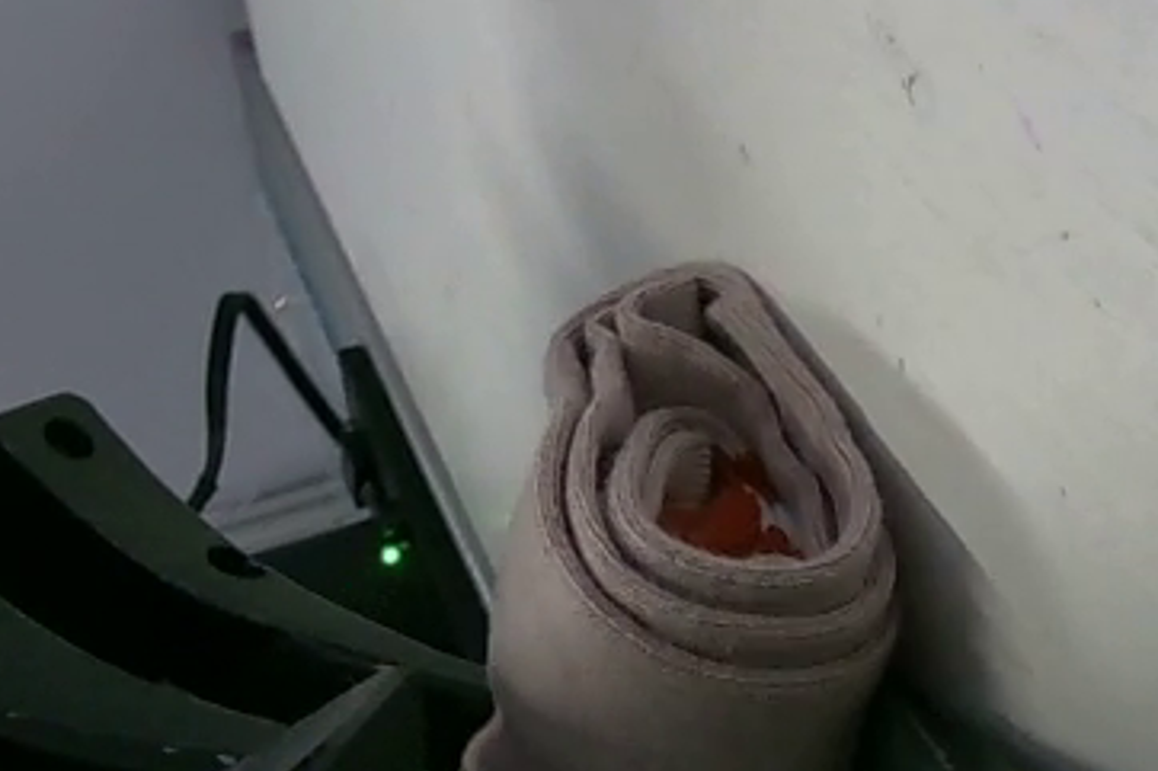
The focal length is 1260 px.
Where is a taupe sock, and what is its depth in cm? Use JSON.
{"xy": [682, 692], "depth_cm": 12.6}
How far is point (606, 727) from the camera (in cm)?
13.3
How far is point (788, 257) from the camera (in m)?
0.138
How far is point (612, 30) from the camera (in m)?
0.165
